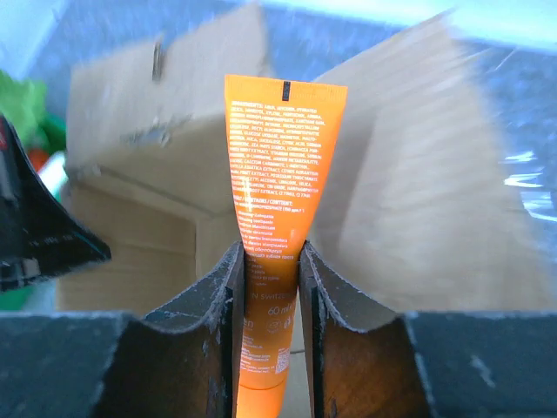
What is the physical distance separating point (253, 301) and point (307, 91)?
0.270 feet

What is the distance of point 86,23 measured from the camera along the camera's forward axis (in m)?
0.54

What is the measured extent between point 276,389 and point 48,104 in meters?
0.54

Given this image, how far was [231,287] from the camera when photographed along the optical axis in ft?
0.32

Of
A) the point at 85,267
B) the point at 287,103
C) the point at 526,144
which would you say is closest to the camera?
the point at 287,103

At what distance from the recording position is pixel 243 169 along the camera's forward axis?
0.12 m

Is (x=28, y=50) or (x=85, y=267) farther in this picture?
(x=28, y=50)

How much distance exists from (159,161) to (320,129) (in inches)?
7.07

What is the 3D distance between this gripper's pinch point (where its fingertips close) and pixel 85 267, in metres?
0.17

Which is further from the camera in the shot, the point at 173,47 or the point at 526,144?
the point at 526,144

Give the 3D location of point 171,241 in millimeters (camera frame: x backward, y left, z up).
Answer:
(-345, 108, -33)

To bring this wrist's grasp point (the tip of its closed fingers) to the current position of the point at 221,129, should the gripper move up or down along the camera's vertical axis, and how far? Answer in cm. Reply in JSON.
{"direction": "up", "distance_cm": 7.4}

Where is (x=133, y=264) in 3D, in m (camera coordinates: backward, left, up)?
(-0.299, 0.127, -0.048)

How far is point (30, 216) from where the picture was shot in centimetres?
20.4

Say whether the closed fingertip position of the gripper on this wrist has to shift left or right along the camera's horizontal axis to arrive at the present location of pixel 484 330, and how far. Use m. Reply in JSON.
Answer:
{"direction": "right", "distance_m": 0.023}

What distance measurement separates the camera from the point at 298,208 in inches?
4.87

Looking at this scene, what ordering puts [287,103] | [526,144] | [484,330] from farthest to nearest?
[526,144], [287,103], [484,330]

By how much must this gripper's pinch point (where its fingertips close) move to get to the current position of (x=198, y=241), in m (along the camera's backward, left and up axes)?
(-0.231, 0.085, -0.018)

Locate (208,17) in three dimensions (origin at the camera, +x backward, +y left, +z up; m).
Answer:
(-0.509, 0.103, 0.289)

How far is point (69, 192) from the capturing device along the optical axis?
25.3 centimetres

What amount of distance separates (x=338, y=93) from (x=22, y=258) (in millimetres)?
190

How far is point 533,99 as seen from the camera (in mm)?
410

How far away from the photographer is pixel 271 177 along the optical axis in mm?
119

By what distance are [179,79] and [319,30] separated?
1.019 feet

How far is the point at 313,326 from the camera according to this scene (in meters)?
0.09

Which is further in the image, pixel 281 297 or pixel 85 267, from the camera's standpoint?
pixel 85 267

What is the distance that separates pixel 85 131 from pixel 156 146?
60 millimetres
